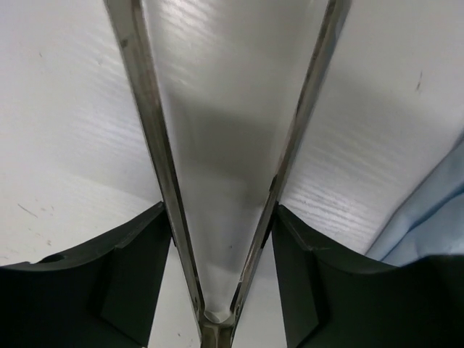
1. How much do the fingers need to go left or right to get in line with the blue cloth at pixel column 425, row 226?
Right 100 millimetres.
